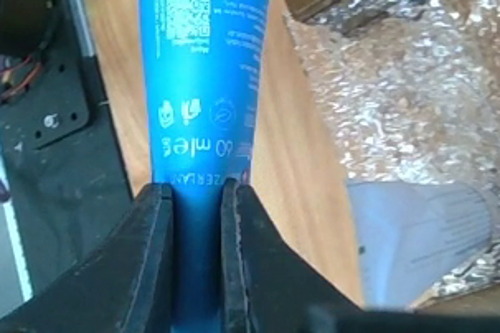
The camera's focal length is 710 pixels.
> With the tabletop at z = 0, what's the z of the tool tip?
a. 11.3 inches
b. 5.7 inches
a.
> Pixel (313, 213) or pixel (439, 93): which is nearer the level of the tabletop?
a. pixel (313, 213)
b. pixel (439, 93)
a.
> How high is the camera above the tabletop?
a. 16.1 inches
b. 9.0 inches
a.
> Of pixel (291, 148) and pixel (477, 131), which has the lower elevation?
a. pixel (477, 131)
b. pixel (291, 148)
b.
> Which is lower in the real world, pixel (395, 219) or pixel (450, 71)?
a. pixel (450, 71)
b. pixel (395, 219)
a.
